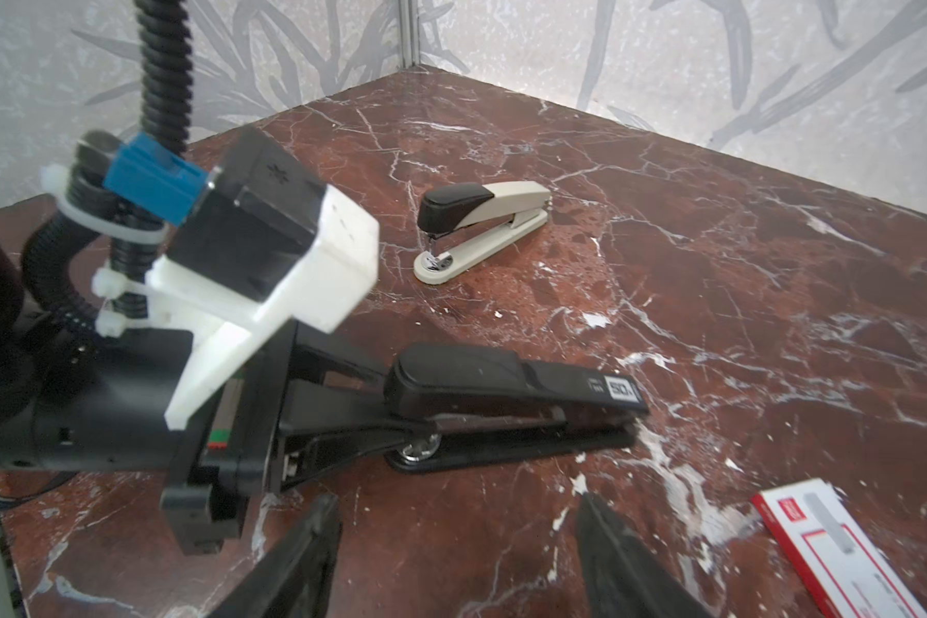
To line the hand up with the stapler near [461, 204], how far left or right, and how far up or down? Measure in centimeters. Leave out the unit. Use signs: + is right and down. -> +0.9, -3.5
How far is it, along the gripper's heading, from the fingertips to the stapler? Measure in centimeters. Leave out the unit. -> 21.5
